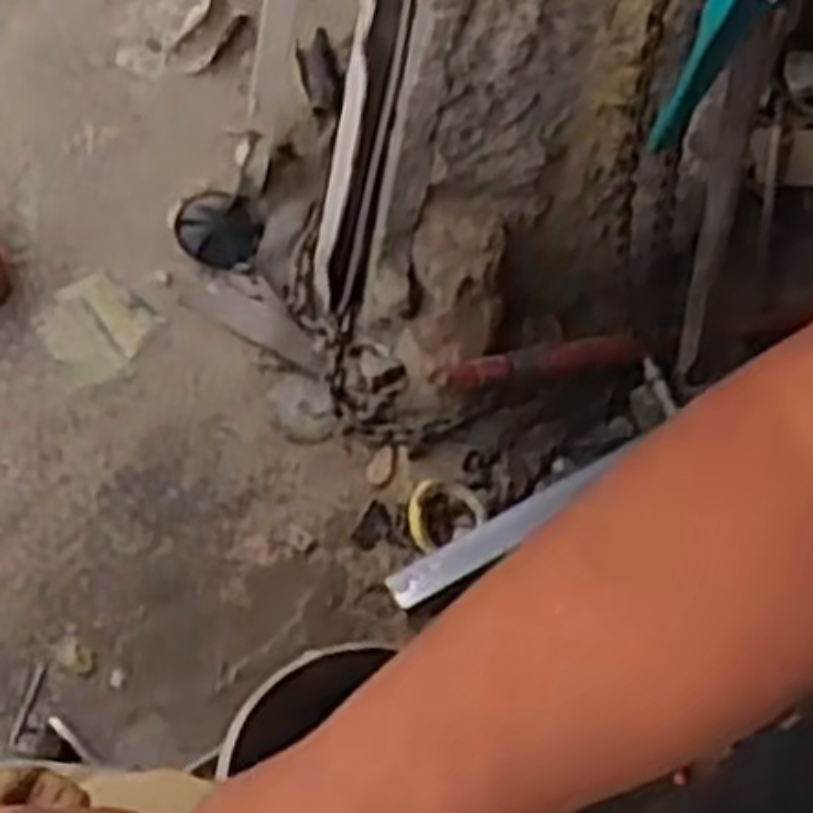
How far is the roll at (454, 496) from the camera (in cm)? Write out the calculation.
Opposite edges: (409, 539), (482, 499)
Real span ~ 9.4 cm
Span in pixels = sqrt((482 - 409)**2 + (539 - 499)**2) = 83 px
Focal length ~ 1360 px
Depth = focal length * real span / span in pixels = 1360 * 9.4 / 83 = 154.0 cm
